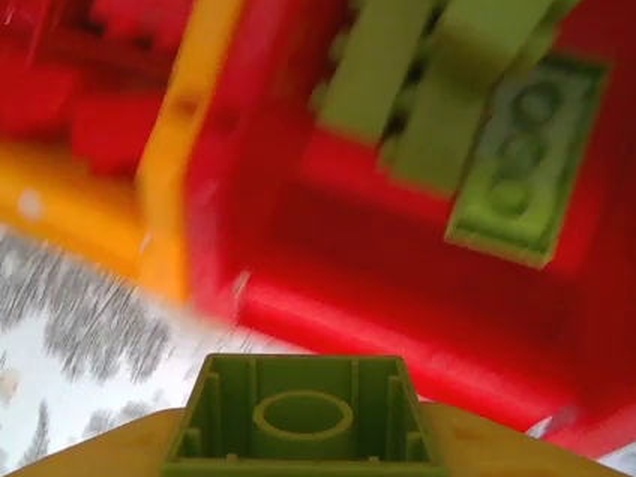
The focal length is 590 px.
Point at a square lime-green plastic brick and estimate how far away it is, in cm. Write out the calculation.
Location: (303, 465)
Edge pixels: (164, 465), (441, 465)
Size in the image = 441 - 164 = 277 px
Real size: about 3.2 cm
Distance from the camera = focal length * real size / size in the image = 590 * 3.2 / 277 = 6.8 cm
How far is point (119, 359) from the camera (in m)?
0.216
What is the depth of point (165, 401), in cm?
21.3
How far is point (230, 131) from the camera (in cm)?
12.9
